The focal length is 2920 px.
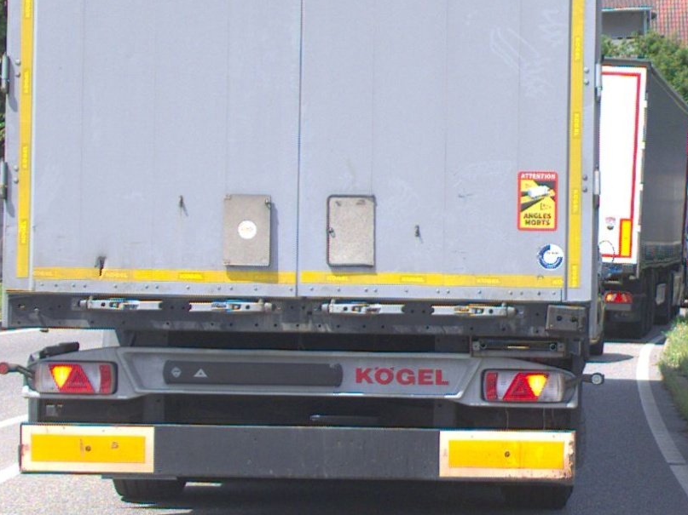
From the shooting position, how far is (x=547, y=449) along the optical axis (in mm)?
12442

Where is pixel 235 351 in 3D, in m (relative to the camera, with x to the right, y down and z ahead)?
(-0.55, 0.48, 14.95)

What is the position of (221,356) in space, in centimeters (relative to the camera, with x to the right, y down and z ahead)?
(-59, 48, 1413)

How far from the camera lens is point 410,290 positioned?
40.4 ft

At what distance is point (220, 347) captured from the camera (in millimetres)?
14226

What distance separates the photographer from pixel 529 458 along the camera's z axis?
40.7 ft

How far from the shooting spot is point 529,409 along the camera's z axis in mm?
12461

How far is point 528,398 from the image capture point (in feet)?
40.9

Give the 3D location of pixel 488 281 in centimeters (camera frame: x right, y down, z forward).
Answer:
(61, 10, 1237)

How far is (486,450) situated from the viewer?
1467cm

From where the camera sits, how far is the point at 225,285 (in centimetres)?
1235

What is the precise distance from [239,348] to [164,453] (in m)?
2.37

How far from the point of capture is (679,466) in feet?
59.9

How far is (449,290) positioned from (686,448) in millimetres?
7659
